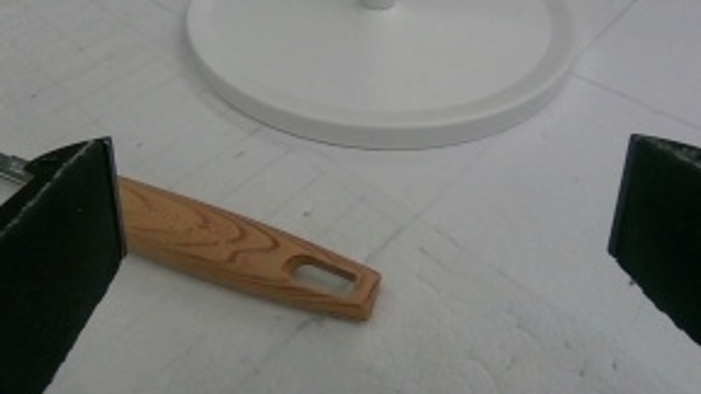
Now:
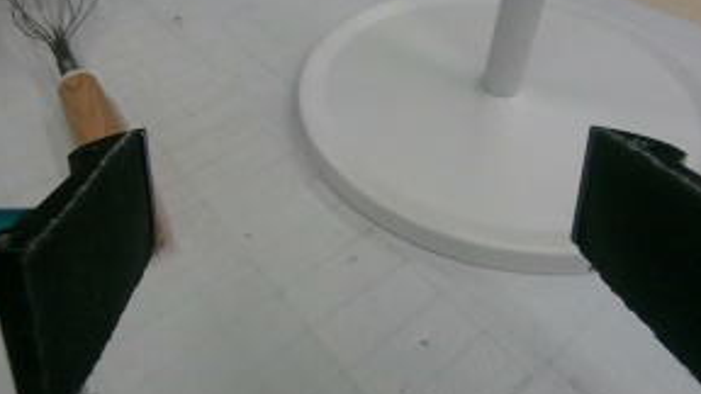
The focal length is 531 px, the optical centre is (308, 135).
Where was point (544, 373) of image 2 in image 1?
[413, 224]
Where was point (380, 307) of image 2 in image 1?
[267, 190]
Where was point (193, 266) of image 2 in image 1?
hidden
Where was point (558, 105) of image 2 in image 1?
[429, 13]
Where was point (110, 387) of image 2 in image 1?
hidden
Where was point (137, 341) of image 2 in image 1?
hidden
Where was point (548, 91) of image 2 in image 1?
[421, 3]
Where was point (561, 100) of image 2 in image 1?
[431, 9]
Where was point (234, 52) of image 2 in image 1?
out of view
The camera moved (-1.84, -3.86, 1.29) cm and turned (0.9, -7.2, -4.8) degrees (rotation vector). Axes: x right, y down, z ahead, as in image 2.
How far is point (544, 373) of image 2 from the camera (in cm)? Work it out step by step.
Match in image 1: (413, 224)
Lens distortion: small
Without the rotation = (413, 224) rotated by (-0.9, 7.2, 4.8) degrees = (476, 247)
Shift in y = 247 − 373 = -126 px
Pixels from centre = 247 − 135 = 112 px
Depth = (focal length × move down − pixels from centre × move ahead) ÷ shift = (531 × (-3.86) − 112 × 1.29) ÷ (-126) = (-2049.66 − 144.48) ÷ (-126) = -2194.14 ÷ (-126) = 17.4 cm
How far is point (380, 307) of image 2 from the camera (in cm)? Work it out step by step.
Match in image 1: (267, 190)
Lens distortion: small
Without the rotation = (267, 190) rotated by (-0.9, 7.2, 4.8) degrees = (329, 197)
Shift in y = 197 − 307 = -110 px
Pixels from centre = 197 − 135 = 62 px
Depth = (focal length × move down − pixels from centre × move ahead) ÷ shift = (531 × (-3.86) − 62 × 1.29) ÷ (-110) = (-2049.66 − 79.98) ÷ (-110) = -2129.64 ÷ (-110) = 19.4 cm
